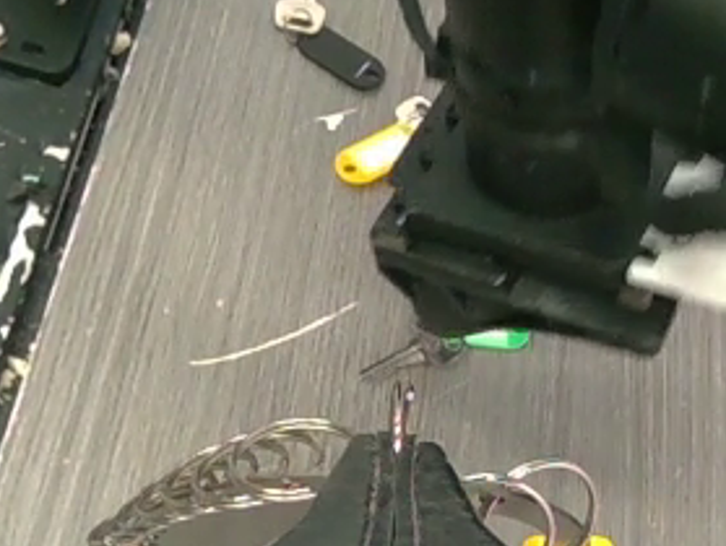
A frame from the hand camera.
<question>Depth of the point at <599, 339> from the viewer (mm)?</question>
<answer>The point at <599, 339> sits about 315 mm away.</answer>
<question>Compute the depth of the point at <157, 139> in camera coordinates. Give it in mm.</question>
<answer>The point at <157, 139> sits about 473 mm away.</answer>
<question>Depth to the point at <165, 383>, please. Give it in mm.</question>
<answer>Somewhere near 424 mm.</answer>
